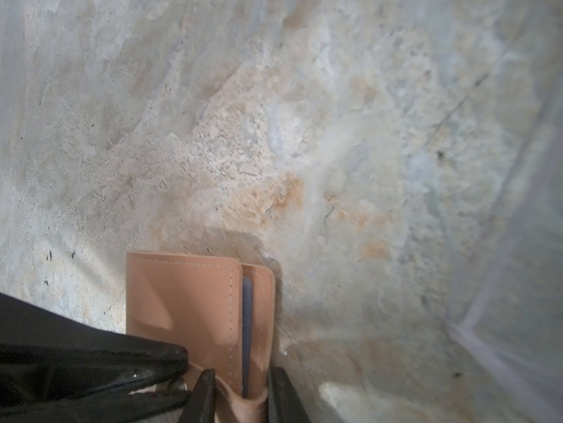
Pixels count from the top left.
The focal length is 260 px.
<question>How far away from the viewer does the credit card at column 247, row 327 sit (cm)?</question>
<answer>About 10.2 cm.</answer>
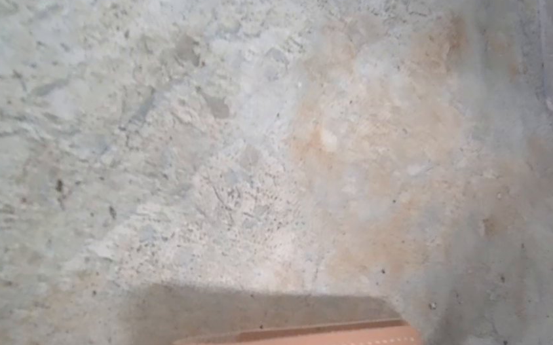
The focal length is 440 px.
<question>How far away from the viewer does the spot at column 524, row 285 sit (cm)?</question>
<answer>About 16.8 cm.</answer>
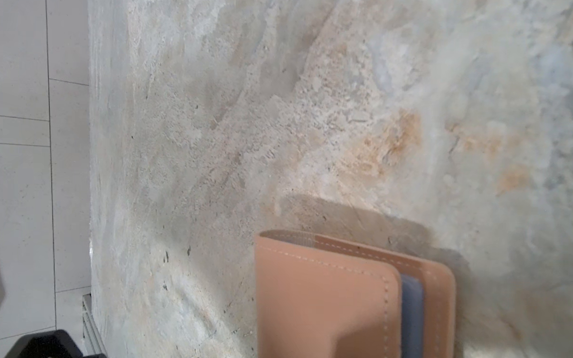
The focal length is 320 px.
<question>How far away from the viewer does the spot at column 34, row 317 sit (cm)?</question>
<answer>About 61.0 cm.</answer>
